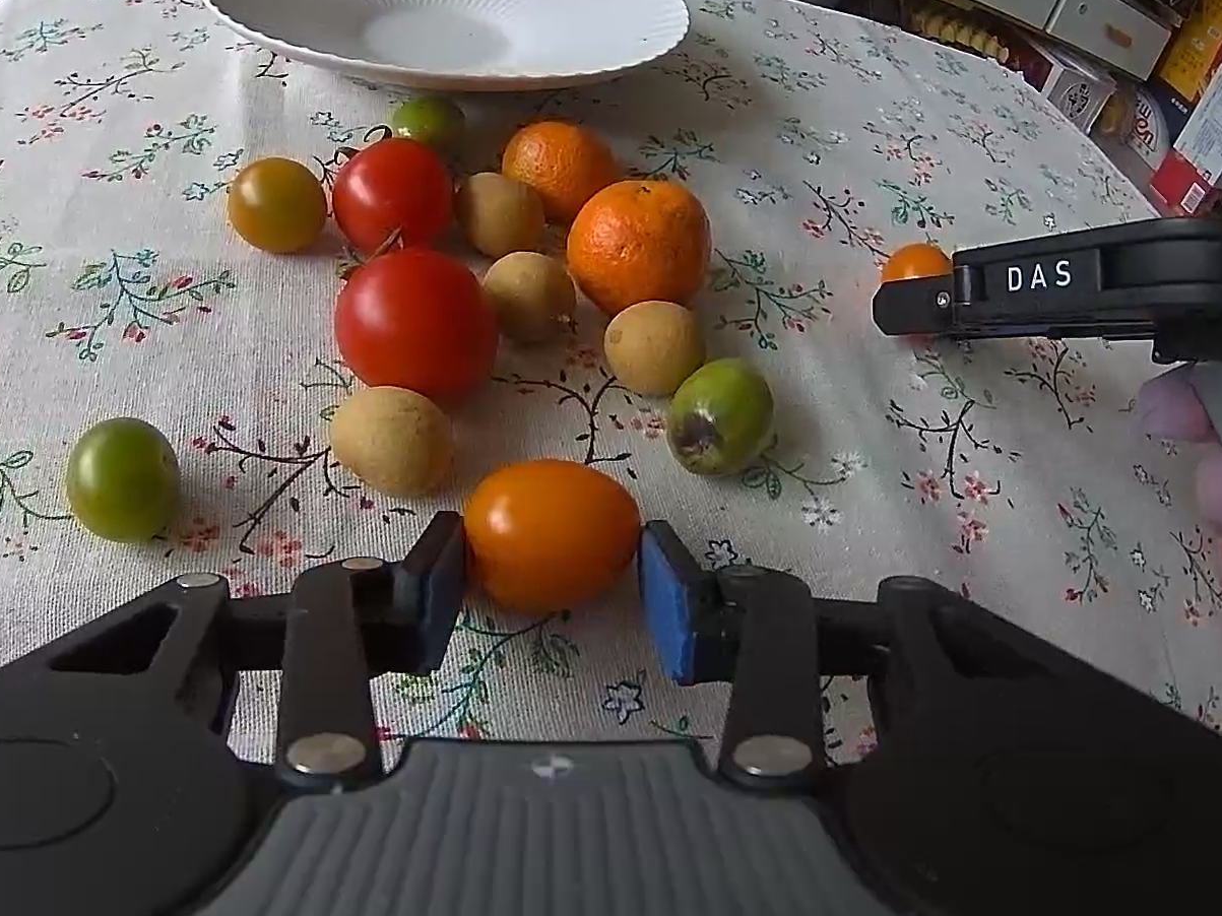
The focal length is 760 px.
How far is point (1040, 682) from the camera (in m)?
0.062
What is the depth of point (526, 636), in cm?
15.0
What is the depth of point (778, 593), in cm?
9.4
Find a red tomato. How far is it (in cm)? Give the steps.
Position in the image: (412, 313)
Edge pixels: (338, 302), (497, 339)
Apparent span = sqrt((497 - 338)^2 + (339 - 302)^2) = 163 px
Real span: about 3.9 cm
Depth = focal length * real span / apparent span = 760 * 3.9 / 163 = 18.2 cm
